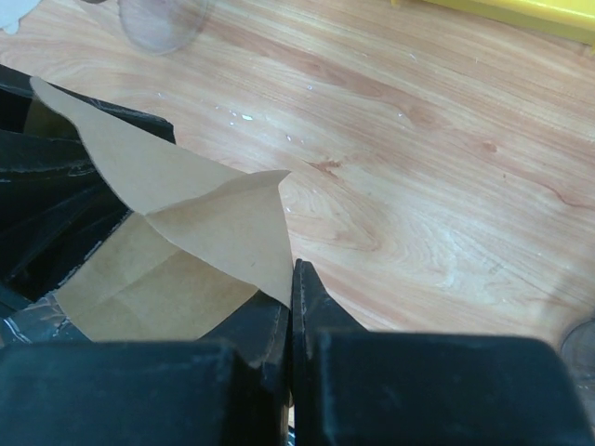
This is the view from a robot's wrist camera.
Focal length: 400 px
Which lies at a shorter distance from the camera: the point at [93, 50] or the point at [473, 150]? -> The point at [473, 150], it seems.
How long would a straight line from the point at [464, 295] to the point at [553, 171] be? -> 10 cm or so.
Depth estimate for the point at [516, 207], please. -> Around 27 cm.
